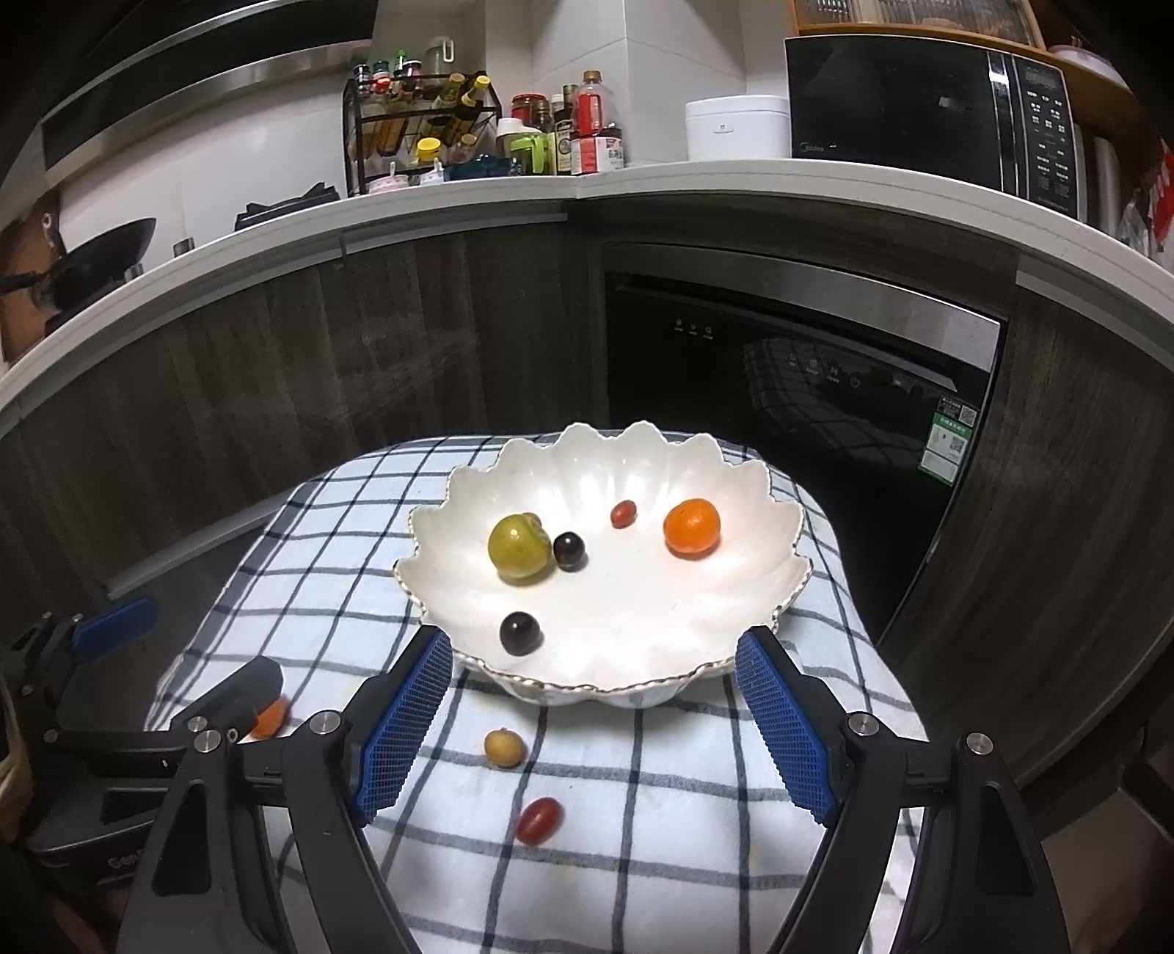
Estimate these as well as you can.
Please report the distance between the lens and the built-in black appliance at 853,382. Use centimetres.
About 41.6 centimetres.
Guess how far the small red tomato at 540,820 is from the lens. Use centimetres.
About 18.9 centimetres.
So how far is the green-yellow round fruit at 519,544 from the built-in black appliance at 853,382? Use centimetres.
About 38.4 centimetres.
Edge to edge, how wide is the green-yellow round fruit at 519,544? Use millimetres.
About 46 millimetres.
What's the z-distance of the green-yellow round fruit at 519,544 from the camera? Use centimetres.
About 32.6 centimetres.
